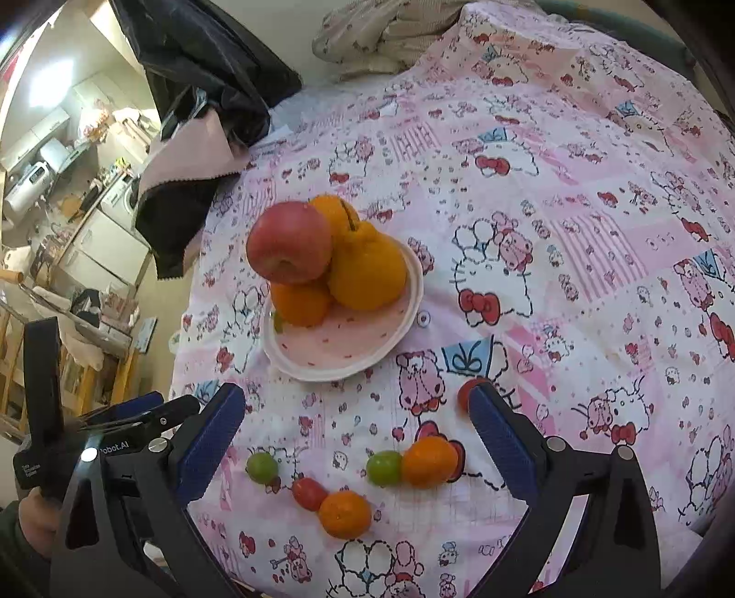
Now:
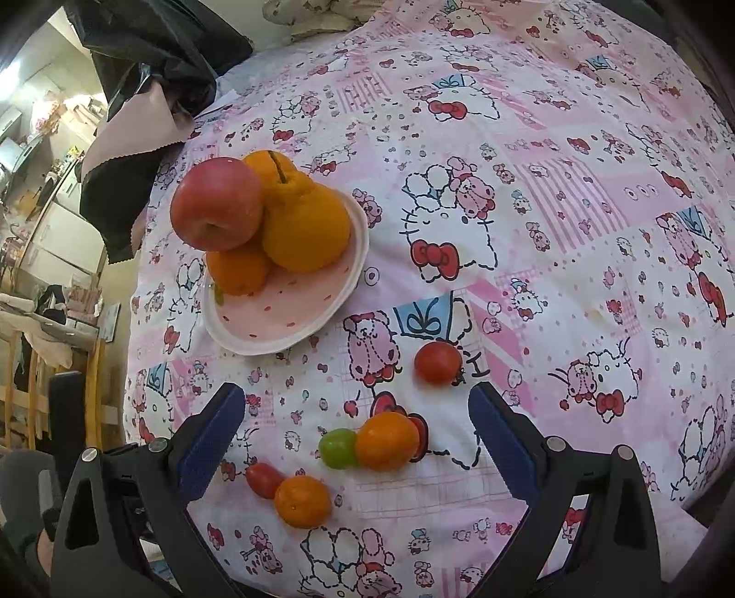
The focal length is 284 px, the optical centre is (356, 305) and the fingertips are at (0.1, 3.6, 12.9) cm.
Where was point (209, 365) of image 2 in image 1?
[262, 386]
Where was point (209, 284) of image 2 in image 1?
[270, 313]
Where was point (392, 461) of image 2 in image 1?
[431, 480]
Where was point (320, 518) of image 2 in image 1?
[360, 529]
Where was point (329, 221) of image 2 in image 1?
[389, 268]
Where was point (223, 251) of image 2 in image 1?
[288, 285]
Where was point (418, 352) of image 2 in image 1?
[461, 387]
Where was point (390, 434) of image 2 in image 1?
[430, 455]
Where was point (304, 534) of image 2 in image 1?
[340, 546]
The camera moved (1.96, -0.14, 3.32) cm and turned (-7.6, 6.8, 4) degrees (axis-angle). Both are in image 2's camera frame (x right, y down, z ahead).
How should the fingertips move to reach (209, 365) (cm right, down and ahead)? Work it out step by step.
Same point in image 1: (262, 386)
Lens distortion: too large to triangulate
Depth: about 28.0 cm
Right of the camera: about -16.3 cm
Down from the camera: about 6.6 cm
From the fingertips = (right, down, depth) - fingertips = (-16.3, 6.6, 28.0) - (0.1, 3.6, 12.9) = (-16.4, 3.0, 15.1) cm
Between the fingers? no
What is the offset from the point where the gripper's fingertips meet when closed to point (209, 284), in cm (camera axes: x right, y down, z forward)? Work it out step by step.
Same point in image 1: (270, 313)
Lens distortion: too large to triangulate
Depth: about 29.9 cm
Right of the camera: about -17.0 cm
Down from the camera: about -2.5 cm
From the fingertips = (right, down, depth) - fingertips = (-17.0, -2.5, 29.9) - (0.1, 3.6, 12.9) = (-17.1, -6.1, 17.0) cm
Between the fingers? no
